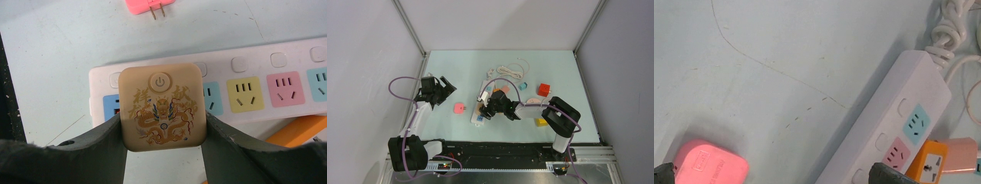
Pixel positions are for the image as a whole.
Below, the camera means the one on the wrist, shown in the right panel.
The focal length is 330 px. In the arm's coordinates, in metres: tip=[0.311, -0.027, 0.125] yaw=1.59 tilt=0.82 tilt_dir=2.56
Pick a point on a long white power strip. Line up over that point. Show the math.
Long white power strip: at (877, 151)
Going straight down, the gripper lands at: (690, 125)
Error right in the image ~ 0.172 m
Error up in the image ~ -0.041 m
Image right, in the arm's axes = (cos(yaw), sin(yaw)) = (cos(1.59), sin(1.59)) = (-0.019, 1.000)
Image up, in the arm's axes = (-sin(yaw), cos(yaw)) = (-1.000, -0.019)
Move = error right * image right + error up * image up = 0.172 * (-0.019, 1.000) + (-0.041) * (-1.000, -0.019) = (0.038, 0.173) m
Target = tip + move = (0.311, -0.027) + (0.038, 0.173) = (0.349, 0.146) m
Distance to move = sqrt(0.038**2 + 0.173**2) = 0.177 m
Lined up before the move (within 0.02 m)? 0.177 >= 0.02, so no
